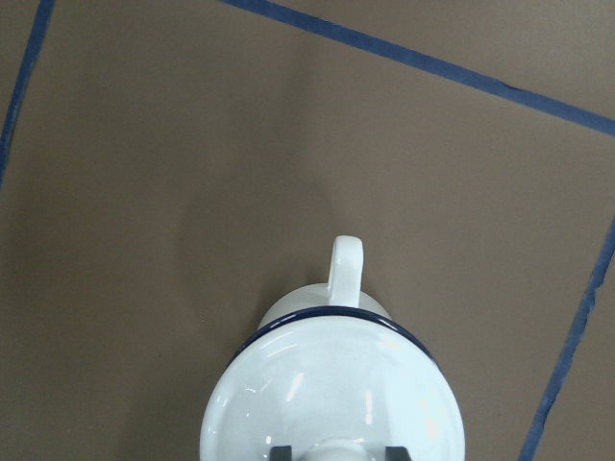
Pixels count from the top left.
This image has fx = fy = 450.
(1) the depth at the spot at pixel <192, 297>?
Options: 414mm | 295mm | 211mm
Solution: 295mm
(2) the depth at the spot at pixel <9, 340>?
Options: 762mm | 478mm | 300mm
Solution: 300mm
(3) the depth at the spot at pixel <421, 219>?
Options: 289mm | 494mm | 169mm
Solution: 289mm
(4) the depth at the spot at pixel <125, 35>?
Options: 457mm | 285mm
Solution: 285mm
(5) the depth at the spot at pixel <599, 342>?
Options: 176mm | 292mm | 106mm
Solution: 292mm
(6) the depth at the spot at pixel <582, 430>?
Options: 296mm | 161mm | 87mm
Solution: 296mm
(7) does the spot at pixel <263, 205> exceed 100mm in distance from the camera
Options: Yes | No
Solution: Yes
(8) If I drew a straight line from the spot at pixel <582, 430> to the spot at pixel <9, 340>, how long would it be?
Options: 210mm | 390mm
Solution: 390mm
